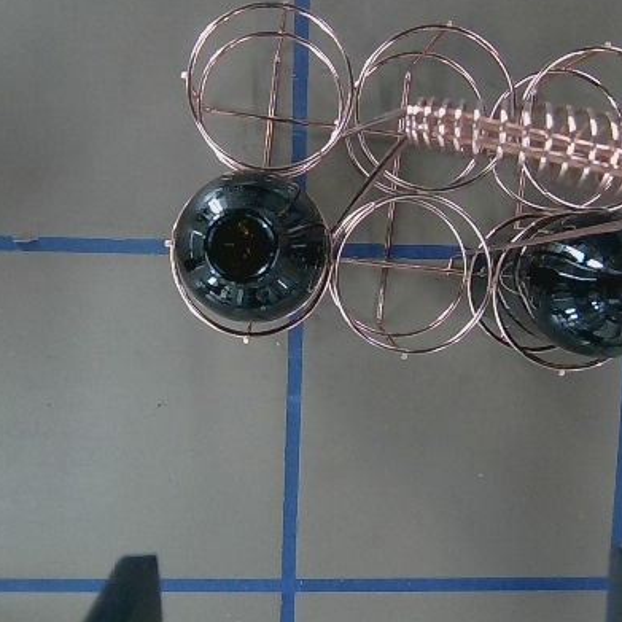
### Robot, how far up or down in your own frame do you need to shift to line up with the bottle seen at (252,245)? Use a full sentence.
In the wrist view, the vertical jog that puts the tool tip in line with the bottle seen at (252,245) is 0.067 m up.

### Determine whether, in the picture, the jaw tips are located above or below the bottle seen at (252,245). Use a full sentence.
The jaw tips appear below the bottle seen at (252,245) in the picture.

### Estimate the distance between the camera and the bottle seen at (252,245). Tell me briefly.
The bottle seen at (252,245) sits 0.246 m from the camera.

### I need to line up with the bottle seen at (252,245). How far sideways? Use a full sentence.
Centering the tool tip on the bottle seen at (252,245) calls for a sideways translation of 0.037 m left.

